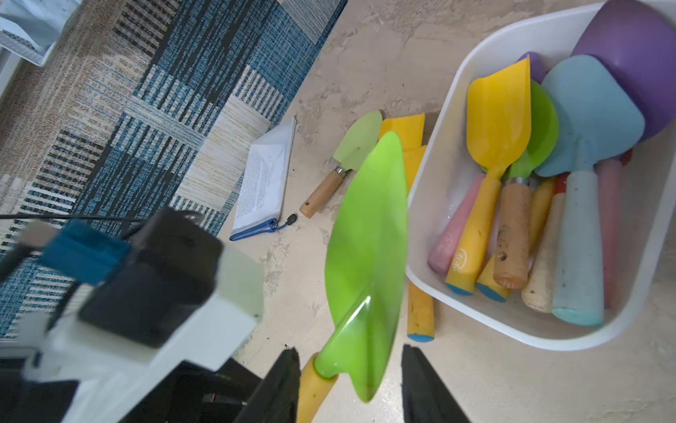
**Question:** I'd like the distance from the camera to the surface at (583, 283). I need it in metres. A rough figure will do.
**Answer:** 0.16 metres

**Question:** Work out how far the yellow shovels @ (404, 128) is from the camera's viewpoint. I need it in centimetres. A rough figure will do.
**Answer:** 35 centimetres

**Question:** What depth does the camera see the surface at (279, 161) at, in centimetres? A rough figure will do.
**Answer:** 57 centimetres

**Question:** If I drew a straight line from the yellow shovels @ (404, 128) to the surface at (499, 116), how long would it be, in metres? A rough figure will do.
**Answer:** 0.13 metres

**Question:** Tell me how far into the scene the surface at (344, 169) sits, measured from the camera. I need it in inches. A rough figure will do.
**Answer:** 17 inches

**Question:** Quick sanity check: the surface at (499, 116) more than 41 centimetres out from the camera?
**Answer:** No

